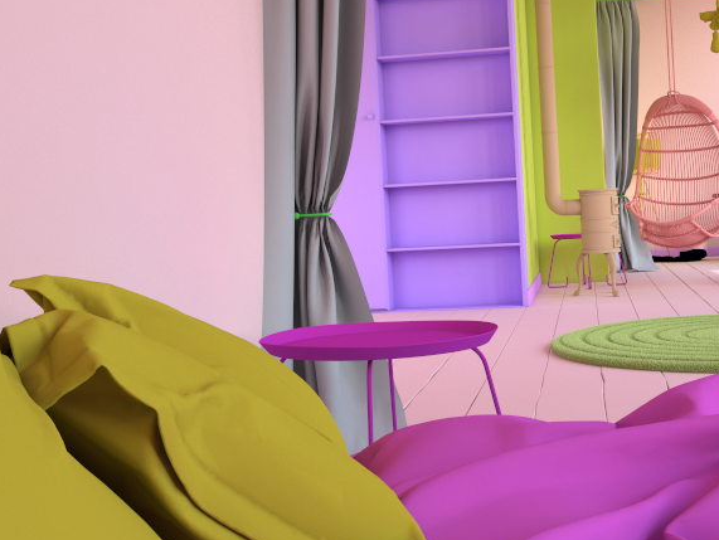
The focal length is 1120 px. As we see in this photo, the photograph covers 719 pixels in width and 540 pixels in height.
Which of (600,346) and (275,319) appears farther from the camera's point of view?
(600,346)

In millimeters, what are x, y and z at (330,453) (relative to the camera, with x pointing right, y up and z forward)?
(-32, -208, 1284)

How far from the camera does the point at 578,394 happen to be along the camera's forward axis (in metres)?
4.35

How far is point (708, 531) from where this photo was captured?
4.26ft

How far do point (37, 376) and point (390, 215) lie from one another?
7.34 m

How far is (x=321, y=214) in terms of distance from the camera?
3568 millimetres

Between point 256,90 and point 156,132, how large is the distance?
2.78 ft

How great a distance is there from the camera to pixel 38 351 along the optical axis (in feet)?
3.75

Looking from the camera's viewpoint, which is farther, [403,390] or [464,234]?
[464,234]

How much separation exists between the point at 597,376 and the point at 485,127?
3.77 metres

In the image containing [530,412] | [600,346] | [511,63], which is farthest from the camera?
[511,63]

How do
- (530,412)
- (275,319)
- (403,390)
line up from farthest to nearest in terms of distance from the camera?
1. (403,390)
2. (530,412)
3. (275,319)

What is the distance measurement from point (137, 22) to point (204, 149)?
0.49 metres

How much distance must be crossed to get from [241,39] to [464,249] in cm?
518

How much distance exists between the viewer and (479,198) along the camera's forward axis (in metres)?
8.26

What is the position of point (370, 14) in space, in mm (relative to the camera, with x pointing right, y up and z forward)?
(82, 1868, 8075)

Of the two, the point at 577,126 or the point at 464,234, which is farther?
the point at 577,126

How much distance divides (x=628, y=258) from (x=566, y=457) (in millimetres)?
9919

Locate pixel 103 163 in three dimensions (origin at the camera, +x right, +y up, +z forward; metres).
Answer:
(-0.53, 0.22, 2.33)

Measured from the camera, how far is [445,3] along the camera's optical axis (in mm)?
8215

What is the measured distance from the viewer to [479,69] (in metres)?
8.19

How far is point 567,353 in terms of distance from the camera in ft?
17.4

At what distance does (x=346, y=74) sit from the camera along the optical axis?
3.63 metres
